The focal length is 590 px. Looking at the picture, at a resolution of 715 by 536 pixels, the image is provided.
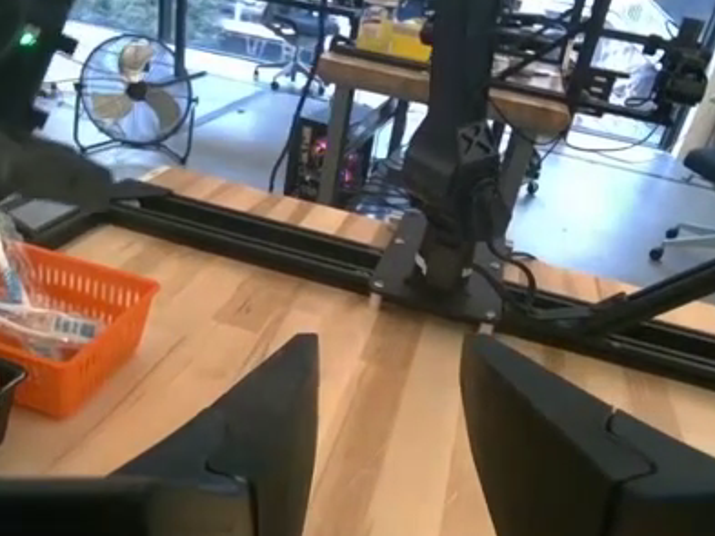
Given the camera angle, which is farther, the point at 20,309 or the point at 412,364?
the point at 412,364

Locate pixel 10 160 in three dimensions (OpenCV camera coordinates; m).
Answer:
(-0.144, -0.044, 0.238)

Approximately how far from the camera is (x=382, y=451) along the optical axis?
409 mm

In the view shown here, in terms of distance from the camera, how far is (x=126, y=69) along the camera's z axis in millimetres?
3135

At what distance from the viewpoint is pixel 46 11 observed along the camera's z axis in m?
0.278

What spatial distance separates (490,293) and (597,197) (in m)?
3.419

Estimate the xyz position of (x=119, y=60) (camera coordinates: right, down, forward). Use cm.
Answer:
(-129.6, -112.7, 314.1)

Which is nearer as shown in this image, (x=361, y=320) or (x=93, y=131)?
(x=361, y=320)

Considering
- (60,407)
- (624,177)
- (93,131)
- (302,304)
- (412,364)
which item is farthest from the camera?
(624,177)

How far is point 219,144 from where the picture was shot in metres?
3.301

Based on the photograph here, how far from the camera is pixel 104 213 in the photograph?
24.71 inches

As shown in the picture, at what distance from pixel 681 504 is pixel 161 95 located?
340.6 centimetres

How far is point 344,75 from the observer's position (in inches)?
72.13

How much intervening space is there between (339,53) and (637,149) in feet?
10.144

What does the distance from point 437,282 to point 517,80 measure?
1.601 metres

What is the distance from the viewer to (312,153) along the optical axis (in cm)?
243.7

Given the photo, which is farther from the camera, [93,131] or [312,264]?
[93,131]

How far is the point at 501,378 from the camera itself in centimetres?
8.6

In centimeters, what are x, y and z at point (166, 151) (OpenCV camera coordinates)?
(-102.5, -62.4, 312.4)

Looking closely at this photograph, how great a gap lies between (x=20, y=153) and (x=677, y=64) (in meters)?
1.786

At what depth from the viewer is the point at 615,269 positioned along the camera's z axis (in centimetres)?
274.1

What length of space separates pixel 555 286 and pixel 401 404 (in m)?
0.298

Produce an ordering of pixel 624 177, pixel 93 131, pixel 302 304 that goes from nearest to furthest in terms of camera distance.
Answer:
pixel 302 304, pixel 93 131, pixel 624 177
